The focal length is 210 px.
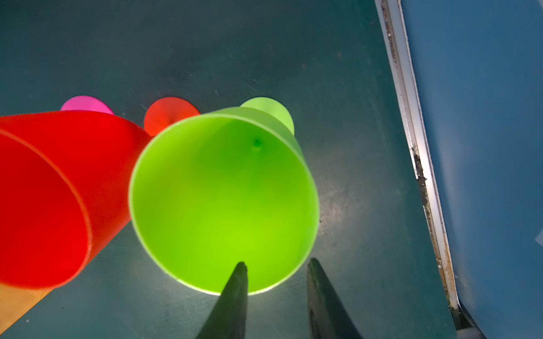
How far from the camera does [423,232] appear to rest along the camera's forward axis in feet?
0.928

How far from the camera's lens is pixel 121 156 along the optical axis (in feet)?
0.400

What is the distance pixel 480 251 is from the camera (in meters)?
0.276

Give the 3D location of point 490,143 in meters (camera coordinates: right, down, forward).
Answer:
(0.209, -0.024, 0.199)

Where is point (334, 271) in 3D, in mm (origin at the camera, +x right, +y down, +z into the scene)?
(89, 133, 312)

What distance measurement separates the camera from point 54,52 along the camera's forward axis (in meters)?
0.229

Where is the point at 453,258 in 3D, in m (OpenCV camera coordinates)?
(0.287, 0.130, 0.345)

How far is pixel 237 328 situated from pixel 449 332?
0.418 meters

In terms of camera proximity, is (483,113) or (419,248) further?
(419,248)

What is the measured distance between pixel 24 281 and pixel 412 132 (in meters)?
0.368

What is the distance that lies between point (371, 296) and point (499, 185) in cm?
21.0

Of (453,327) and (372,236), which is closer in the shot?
(372,236)

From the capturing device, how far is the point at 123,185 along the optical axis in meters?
0.119

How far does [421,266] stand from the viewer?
0.988ft

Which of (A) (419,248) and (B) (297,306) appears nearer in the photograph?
(A) (419,248)

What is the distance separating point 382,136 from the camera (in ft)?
0.796

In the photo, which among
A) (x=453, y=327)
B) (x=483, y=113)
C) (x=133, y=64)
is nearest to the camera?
(x=483, y=113)

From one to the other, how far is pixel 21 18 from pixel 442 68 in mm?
452

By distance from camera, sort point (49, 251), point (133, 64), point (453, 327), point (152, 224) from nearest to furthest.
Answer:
point (152, 224) → point (49, 251) → point (133, 64) → point (453, 327)

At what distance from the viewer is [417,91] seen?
0.261 m

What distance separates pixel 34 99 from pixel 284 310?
1.379 feet

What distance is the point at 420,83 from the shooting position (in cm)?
25.2

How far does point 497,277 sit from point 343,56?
30.8 cm
